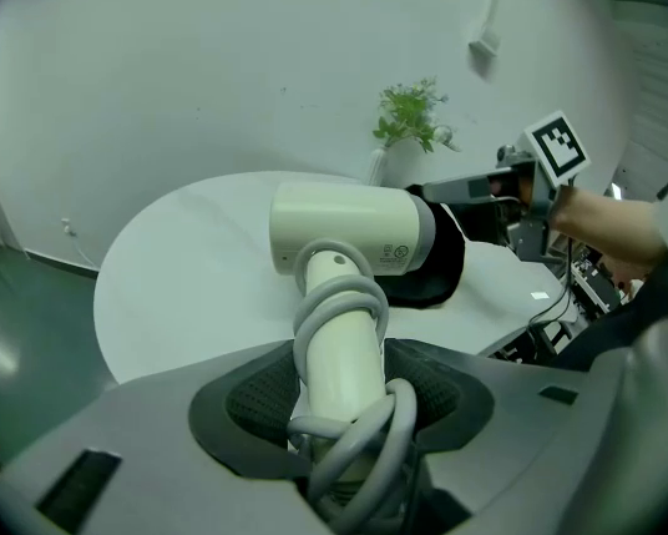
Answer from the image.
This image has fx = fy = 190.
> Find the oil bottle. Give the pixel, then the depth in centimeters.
This photo doesn't show any oil bottle.
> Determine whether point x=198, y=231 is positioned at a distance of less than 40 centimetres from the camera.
Yes.
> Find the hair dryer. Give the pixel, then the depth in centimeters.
x=359, y=231, 10.8 centimetres
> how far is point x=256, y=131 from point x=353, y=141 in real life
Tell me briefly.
About 28.6 centimetres apart.
